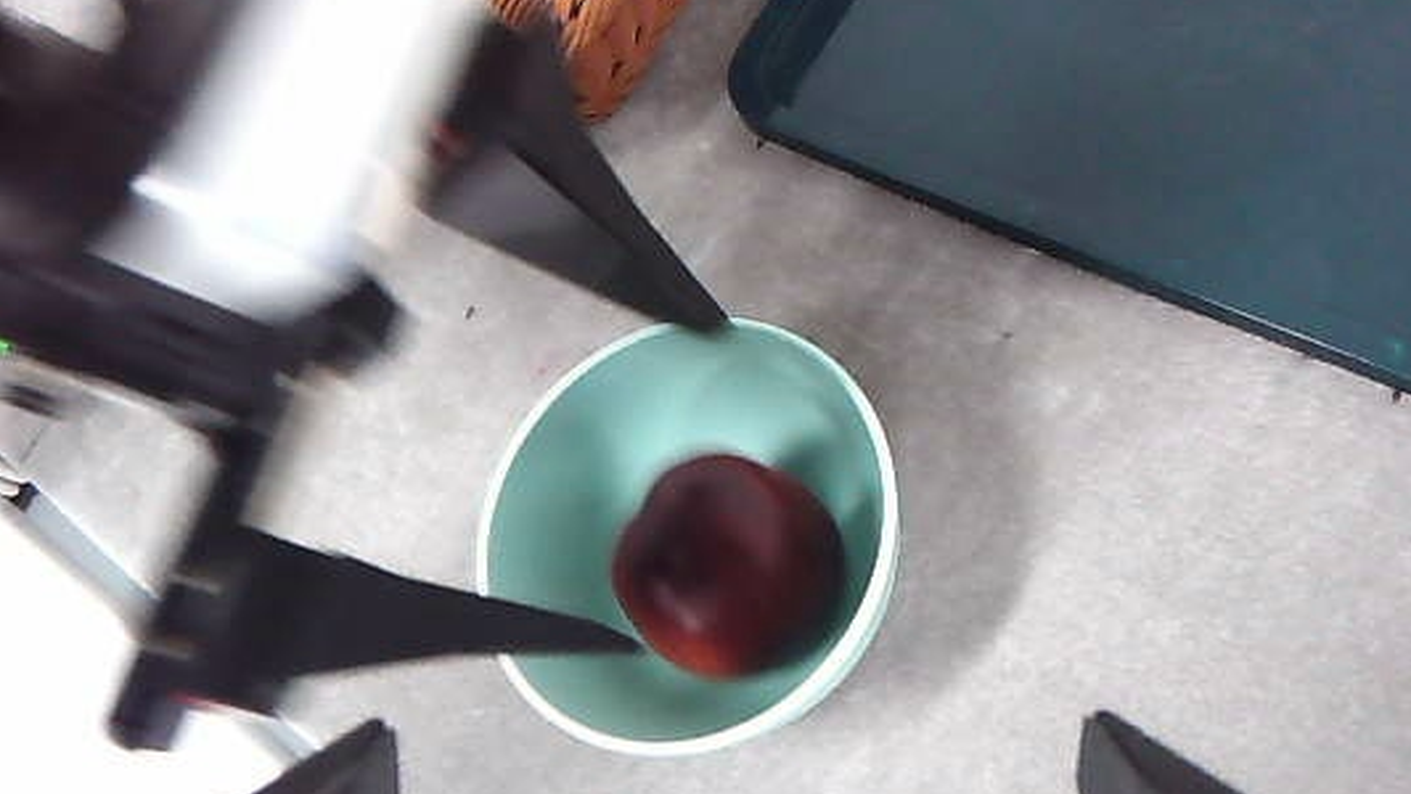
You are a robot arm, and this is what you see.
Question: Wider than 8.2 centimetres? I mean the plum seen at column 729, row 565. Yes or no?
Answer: no

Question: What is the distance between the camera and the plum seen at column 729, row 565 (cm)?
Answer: It's about 29.8 centimetres away.

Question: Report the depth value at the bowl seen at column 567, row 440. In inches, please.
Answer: The depth is 13.8 inches.

